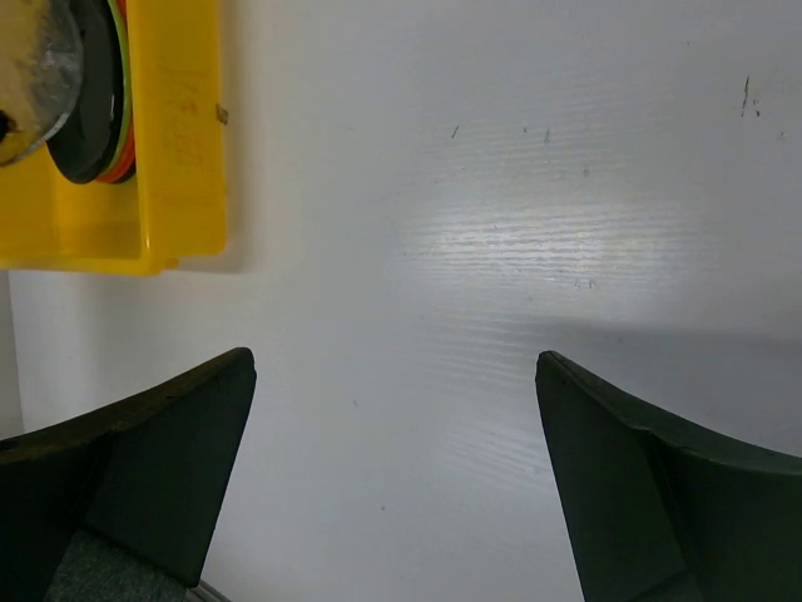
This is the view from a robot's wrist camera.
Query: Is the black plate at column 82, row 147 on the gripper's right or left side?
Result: left
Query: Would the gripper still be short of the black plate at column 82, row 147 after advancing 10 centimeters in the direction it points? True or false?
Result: true
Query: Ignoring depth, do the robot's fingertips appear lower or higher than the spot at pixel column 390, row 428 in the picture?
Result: higher
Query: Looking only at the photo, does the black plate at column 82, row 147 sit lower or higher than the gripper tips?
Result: higher
